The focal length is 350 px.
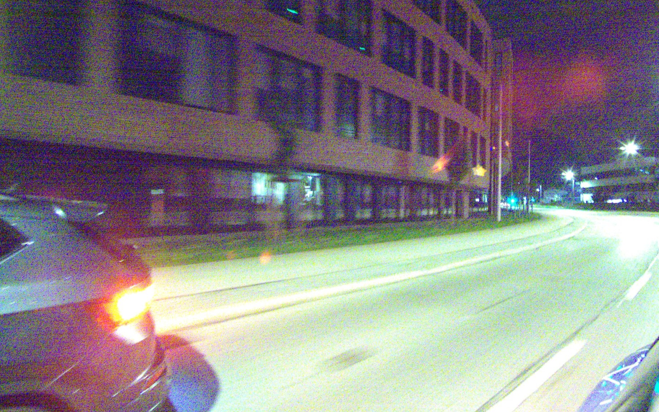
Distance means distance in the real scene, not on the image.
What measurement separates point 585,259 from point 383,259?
572cm

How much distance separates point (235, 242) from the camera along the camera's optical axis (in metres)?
10.5

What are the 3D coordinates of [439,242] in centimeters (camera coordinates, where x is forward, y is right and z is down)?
(1195, 372, 119)

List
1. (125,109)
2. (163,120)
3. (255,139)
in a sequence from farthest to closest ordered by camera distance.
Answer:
1. (255,139)
2. (163,120)
3. (125,109)

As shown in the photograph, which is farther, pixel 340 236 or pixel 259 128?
pixel 259 128

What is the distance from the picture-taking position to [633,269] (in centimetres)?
798

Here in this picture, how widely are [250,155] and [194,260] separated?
594 cm

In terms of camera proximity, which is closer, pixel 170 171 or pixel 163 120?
pixel 163 120

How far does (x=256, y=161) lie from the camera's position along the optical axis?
50.3 feet

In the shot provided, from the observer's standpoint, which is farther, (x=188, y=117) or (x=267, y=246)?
(x=188, y=117)

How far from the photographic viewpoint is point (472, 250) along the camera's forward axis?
10.3 meters

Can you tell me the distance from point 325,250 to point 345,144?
7.76 metres

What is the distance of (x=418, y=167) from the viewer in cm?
2118

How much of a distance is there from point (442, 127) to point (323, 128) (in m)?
10.9

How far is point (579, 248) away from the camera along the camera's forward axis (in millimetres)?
11999

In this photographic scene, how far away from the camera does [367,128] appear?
702 inches

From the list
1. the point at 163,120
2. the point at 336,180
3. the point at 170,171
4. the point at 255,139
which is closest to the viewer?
the point at 163,120

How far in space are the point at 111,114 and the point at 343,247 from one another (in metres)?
7.82

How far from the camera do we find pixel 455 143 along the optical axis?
64.5 feet

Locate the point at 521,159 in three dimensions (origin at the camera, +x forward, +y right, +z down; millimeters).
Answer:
(31341, 16994, -3939)

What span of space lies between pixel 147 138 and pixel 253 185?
17.4 ft

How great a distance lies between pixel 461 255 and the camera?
9.42 metres

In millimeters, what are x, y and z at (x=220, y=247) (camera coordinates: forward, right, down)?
(9580, -2944, 1076)
